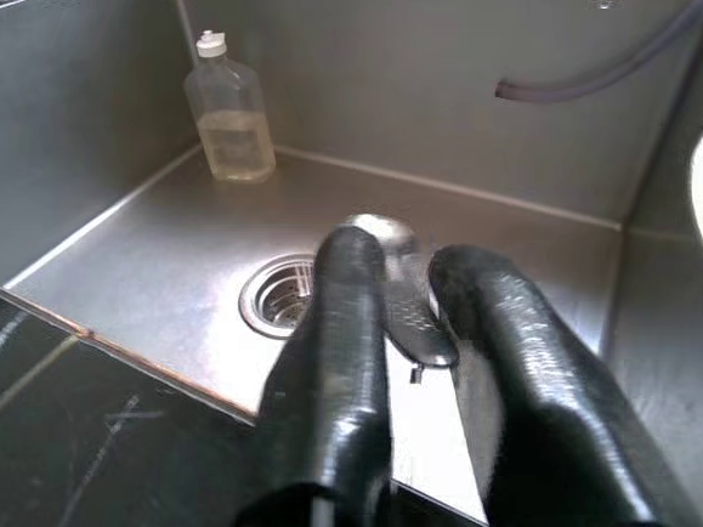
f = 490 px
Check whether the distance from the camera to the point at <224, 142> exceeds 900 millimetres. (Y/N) N
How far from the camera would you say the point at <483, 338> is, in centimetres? Approx. 6.8 centimetres
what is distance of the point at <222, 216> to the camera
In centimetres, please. Approx. 54.5 centimetres
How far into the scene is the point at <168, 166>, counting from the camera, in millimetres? Approx. 604 millimetres
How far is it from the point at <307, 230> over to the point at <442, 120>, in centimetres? Approx. 17.8 centimetres
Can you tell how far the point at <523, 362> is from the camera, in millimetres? Approx. 61 millimetres
